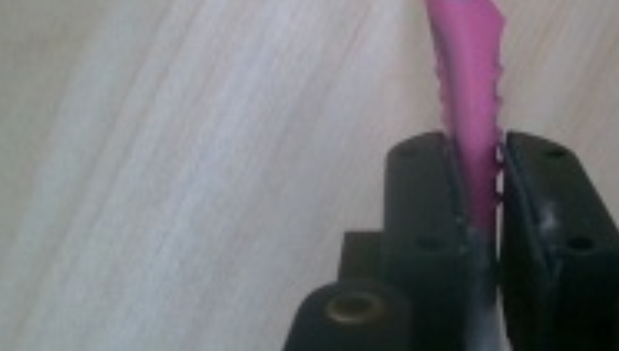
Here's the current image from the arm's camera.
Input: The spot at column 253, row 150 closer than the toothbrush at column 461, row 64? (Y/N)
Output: N.
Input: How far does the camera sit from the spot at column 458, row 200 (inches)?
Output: 3.4 in.
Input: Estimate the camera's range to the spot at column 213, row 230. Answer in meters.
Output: 0.139 m.
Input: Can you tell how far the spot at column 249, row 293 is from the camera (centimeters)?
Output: 13.7 cm.
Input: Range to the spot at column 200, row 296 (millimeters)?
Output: 137 mm.
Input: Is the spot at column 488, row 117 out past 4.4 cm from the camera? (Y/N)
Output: Y.
